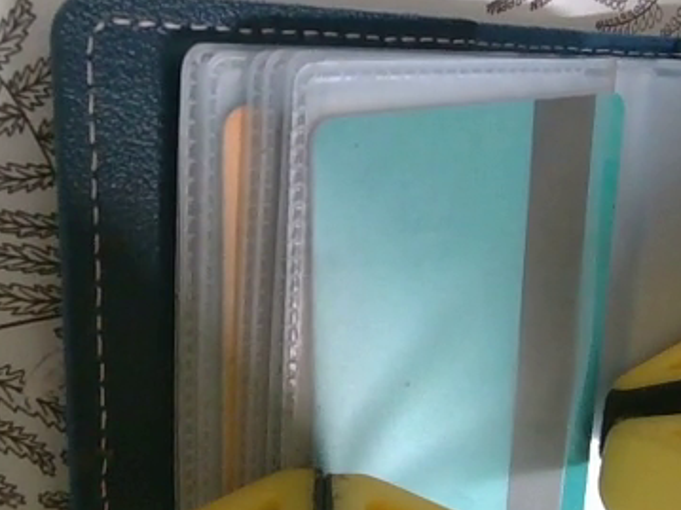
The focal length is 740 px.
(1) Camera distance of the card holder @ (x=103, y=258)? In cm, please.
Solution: 8.0 centimeters.
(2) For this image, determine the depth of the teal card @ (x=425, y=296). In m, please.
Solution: 0.098 meters.
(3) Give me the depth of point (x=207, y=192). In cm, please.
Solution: 8.2 centimeters.
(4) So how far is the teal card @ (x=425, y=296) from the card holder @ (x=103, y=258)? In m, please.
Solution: 0.041 meters.
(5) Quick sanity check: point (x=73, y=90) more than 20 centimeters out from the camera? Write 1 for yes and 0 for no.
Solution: 0
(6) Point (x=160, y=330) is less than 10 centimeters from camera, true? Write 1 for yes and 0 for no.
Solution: 1
